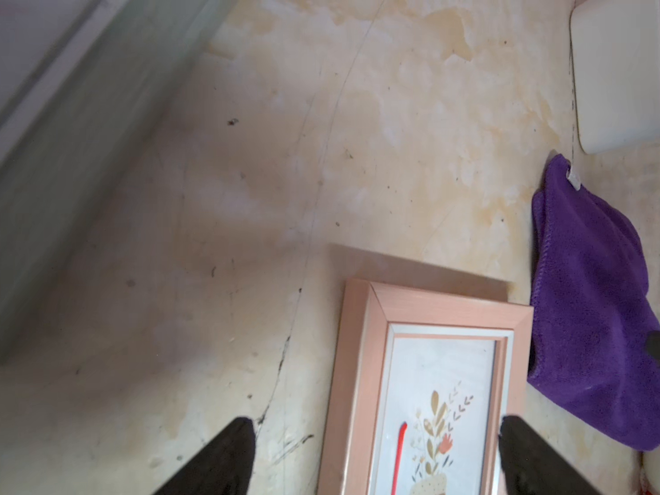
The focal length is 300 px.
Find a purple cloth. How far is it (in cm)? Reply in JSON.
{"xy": [597, 372], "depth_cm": 23.9}
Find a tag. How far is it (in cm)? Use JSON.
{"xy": [573, 178], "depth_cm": 26.5}
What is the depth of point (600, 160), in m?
0.317
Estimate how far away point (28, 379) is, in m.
0.090
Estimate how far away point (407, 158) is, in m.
0.169
